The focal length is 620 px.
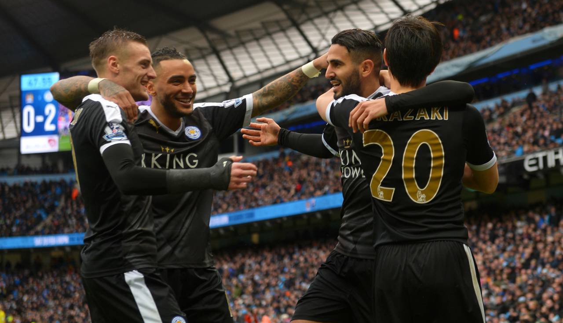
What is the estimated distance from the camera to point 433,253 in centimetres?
322

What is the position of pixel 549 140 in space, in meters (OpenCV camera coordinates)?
(9.29, -0.72, 21.66)

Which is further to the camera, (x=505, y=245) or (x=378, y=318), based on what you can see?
(x=505, y=245)

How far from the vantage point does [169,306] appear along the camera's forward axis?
3678 millimetres

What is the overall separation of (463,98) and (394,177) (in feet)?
1.84

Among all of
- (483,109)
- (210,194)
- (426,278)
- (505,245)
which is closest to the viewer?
(426,278)

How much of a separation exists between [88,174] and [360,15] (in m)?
36.0

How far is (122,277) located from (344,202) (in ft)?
5.66

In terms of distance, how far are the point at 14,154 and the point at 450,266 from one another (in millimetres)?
51228

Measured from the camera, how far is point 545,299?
14203 millimetres

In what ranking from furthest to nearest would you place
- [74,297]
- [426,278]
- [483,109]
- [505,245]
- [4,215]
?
1. [4,215]
2. [74,297]
3. [483,109]
4. [505,245]
5. [426,278]

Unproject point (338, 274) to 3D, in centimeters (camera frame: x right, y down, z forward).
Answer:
(42, 81, 452)

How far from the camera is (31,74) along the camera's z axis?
3559 cm

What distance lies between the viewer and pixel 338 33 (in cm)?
475

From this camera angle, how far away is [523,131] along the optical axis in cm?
2328

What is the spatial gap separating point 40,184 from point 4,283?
8.84 metres

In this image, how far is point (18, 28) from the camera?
126 feet

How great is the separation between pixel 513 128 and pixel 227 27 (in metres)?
20.3

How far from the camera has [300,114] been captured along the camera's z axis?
1524 inches

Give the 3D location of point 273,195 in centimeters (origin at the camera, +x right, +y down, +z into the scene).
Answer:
(-45, 186, 3422)

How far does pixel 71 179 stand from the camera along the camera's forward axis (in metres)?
46.8

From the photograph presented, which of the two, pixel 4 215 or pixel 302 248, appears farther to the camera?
pixel 4 215
